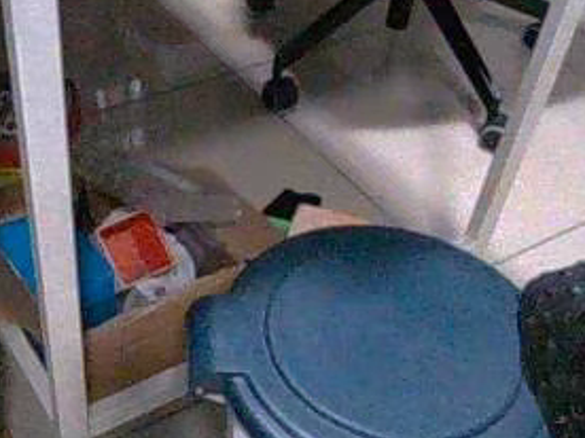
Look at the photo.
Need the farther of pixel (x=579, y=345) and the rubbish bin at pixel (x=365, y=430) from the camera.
the rubbish bin at pixel (x=365, y=430)
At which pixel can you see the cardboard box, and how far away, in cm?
(x=117, y=322), 85.6 cm
